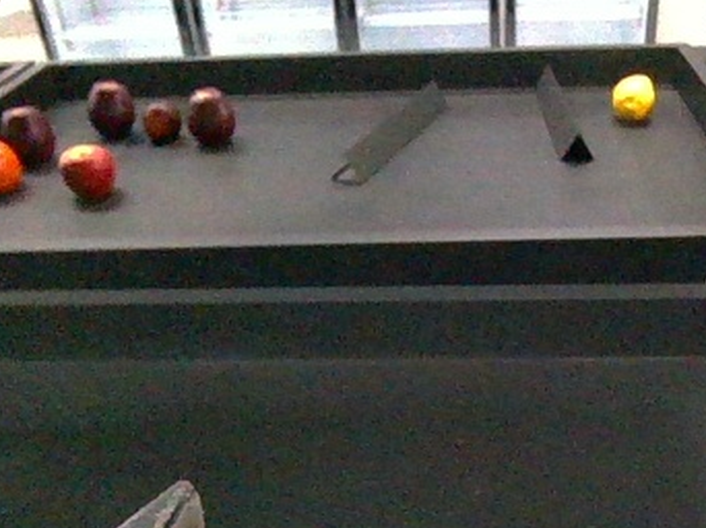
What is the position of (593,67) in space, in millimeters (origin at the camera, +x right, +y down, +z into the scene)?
(430, -353, 1456)

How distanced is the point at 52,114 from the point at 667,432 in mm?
1213

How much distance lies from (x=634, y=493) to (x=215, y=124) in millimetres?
916

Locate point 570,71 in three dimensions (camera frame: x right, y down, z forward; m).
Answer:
(0.390, -0.345, 1.464)

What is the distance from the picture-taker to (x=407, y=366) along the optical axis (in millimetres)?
785

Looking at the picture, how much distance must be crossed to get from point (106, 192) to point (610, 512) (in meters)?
0.84

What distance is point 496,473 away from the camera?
64.5 cm

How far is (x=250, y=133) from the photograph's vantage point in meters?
1.38

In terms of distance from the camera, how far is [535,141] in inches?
49.44

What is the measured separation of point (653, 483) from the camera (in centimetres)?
61.4

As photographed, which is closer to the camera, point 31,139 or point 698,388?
point 698,388

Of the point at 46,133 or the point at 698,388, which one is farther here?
the point at 46,133

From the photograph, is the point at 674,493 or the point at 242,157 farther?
the point at 242,157

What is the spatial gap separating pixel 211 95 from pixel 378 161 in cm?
29.6

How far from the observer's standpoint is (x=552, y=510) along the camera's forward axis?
1.979 ft

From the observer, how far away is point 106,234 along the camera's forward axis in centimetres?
109.4

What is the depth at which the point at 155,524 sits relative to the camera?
8.9 cm

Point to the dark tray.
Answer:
(432, 452)
